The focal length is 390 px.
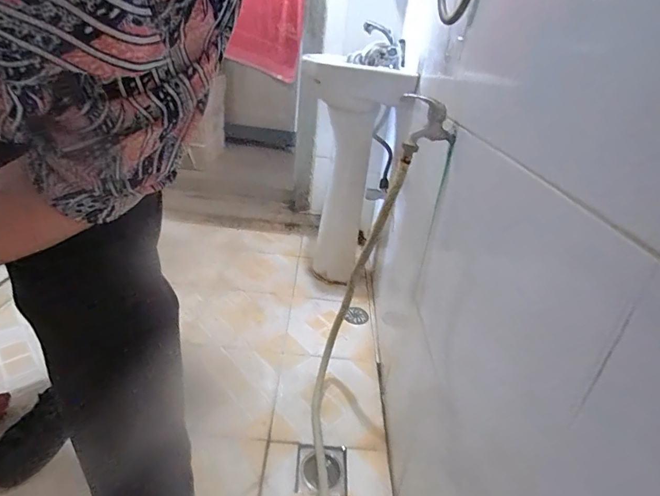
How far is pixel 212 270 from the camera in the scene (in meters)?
1.26

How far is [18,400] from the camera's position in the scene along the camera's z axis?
0.92 meters

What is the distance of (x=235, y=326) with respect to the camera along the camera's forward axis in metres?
1.10

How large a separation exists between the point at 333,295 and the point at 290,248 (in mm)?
287

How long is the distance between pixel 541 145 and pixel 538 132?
0.045 ft

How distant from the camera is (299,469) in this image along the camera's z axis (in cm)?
80.1

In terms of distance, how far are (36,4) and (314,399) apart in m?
0.92

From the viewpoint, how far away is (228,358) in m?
0.99

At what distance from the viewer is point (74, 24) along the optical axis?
13.7 centimetres

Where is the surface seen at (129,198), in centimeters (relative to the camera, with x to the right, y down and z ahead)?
(-14.6, -3.6, 28.4)

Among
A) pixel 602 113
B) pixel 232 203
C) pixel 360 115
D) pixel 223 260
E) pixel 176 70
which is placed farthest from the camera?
pixel 232 203

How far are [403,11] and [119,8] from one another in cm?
113.9

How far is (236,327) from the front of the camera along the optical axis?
109.4 cm

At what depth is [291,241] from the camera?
1.50 meters

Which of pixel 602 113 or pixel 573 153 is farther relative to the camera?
pixel 573 153

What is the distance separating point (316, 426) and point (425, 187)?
57.5cm

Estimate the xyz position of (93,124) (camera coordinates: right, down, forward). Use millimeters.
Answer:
(-143, -74, 233)

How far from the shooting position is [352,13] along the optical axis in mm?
1159

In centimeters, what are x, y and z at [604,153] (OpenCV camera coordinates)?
(19.3, -6.7, 27.2)

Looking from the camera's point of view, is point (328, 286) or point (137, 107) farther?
point (328, 286)

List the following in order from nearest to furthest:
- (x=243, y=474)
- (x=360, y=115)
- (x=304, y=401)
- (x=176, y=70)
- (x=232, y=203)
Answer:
1. (x=176, y=70)
2. (x=243, y=474)
3. (x=304, y=401)
4. (x=360, y=115)
5. (x=232, y=203)

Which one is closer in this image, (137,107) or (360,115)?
(137,107)

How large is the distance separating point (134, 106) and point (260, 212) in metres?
1.38
